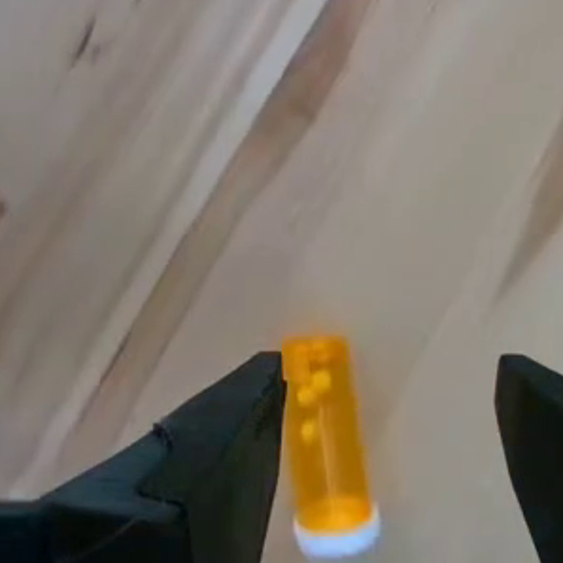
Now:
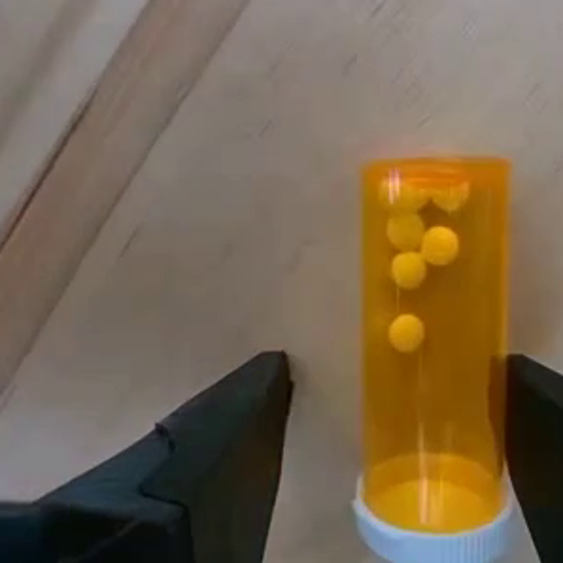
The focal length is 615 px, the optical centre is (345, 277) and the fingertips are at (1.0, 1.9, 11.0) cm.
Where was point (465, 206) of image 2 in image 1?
[330, 361]
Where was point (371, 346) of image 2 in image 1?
[292, 442]
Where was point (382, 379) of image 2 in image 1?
[298, 467]
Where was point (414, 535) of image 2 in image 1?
[323, 534]
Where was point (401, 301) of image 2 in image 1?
[304, 415]
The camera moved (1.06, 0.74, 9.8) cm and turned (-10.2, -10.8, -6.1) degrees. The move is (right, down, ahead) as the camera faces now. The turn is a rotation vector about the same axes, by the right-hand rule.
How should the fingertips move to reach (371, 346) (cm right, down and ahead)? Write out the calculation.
In image 1: (292, 442)
Lens distortion: small, but there's too little parallax to triangulate reliably
Depth by eye: about 10.0 cm
Right of the camera = (x - centre x) * depth / focal length = (371 - 345) * 10.0 / 615 = 0.4 cm
Down from the camera = (y - centre y) * depth / focal length = (346 - 277) * 10.0 / 615 = 1.1 cm
From the fingertips = (right, down, depth) - fingertips = (0.4, 1.1, 10.0) - (1.0, 1.9, 11.0) = (-0.6, -0.8, -1.0) cm
Is that point where the fingertips would close? maybe
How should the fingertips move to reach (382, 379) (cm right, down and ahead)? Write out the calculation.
In image 1: (298, 467)
Lens distortion: small, but there's too little parallax to triangulate reliably
Depth by eye: about 9.9 cm
Right of the camera = (x - centre x) * depth / focal length = (382 - 345) * 9.9 / 615 = 0.6 cm
Down from the camera = (y - centre y) * depth / focal length = (379 - 277) * 9.9 / 615 = 1.6 cm
From the fingertips = (right, down, depth) - fingertips = (0.6, 1.6, 9.9) - (1.0, 1.9, 11.0) = (-0.4, -0.3, -1.1) cm
Is that point where the fingertips would close? yes
